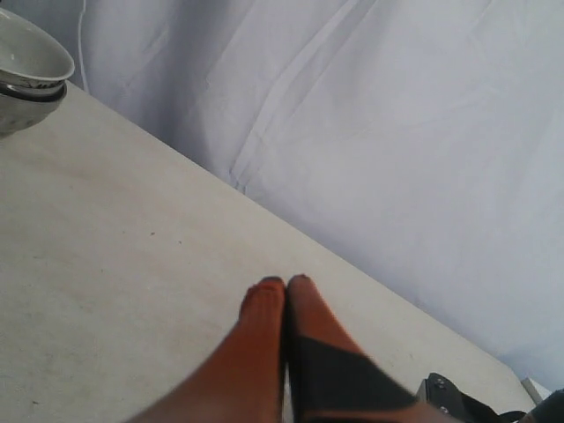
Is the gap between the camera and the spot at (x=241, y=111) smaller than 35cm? no
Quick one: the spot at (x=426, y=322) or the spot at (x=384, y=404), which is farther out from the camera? the spot at (x=426, y=322)
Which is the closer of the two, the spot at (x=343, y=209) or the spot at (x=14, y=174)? the spot at (x=14, y=174)
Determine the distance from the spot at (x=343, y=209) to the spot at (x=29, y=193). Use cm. 53.9cm
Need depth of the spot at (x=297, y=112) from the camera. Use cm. 71.9cm
